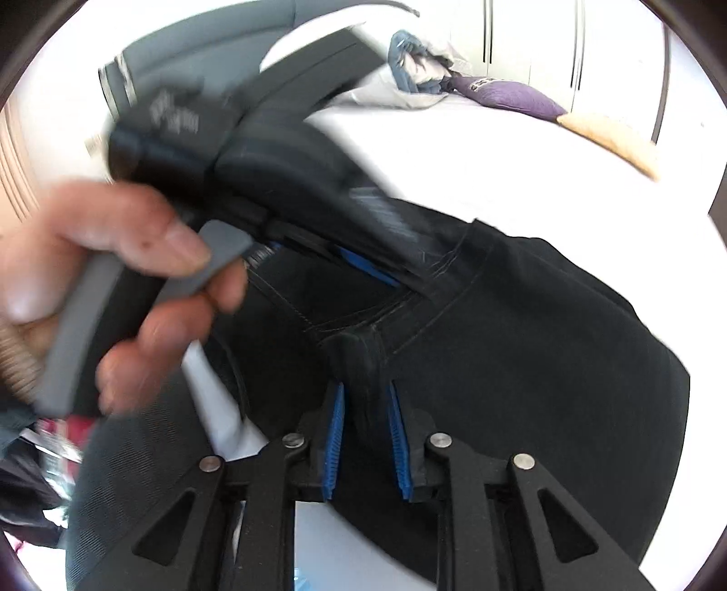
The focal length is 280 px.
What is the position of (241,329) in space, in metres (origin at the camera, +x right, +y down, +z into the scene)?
(-0.095, 0.015, 0.196)

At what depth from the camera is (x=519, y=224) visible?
0.30 m

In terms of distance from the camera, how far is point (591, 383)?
0.14 m

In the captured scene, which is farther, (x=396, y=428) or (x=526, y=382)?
(x=526, y=382)

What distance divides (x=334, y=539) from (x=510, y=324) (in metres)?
0.19

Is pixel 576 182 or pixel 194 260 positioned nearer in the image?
pixel 194 260

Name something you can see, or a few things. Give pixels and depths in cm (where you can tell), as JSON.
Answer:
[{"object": "yellow pillow", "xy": [609, 141]}, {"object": "bed", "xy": [477, 150], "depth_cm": 44.5}, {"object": "purple pillow", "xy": [508, 95], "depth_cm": 63.2}, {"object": "pants", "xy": [545, 341], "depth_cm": 16.7}, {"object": "grey headboard", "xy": [191, 49]}]

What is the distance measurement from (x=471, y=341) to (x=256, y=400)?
0.15 metres

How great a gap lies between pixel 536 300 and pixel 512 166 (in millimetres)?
363

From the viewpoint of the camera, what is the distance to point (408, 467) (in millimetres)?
71

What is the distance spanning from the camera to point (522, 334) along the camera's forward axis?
17.3 centimetres

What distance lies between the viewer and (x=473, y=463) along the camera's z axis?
6.5 centimetres

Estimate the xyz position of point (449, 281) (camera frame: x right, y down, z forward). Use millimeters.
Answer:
(64, -22, 204)

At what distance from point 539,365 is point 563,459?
2.64 inches

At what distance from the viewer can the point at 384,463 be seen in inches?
5.37

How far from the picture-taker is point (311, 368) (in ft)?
0.57

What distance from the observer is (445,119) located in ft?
1.91

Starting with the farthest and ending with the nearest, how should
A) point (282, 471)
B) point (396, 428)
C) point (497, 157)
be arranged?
1. point (497, 157)
2. point (396, 428)
3. point (282, 471)
